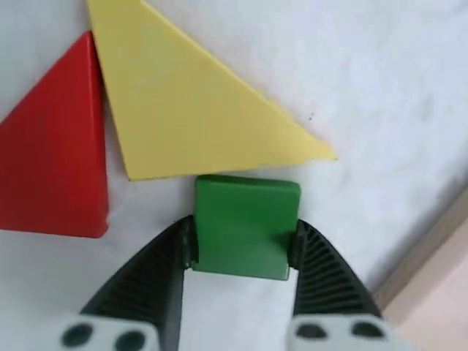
Operator: Does the green square measure less than 5 cm from side to side?
Robot: yep
Operator: How far is the yellow triangle from where the picture was taken in cm?
Robot: 10.5 cm
Operator: Estimate the distance from the camera to the green square. I need it in cm.
Robot: 11.8 cm
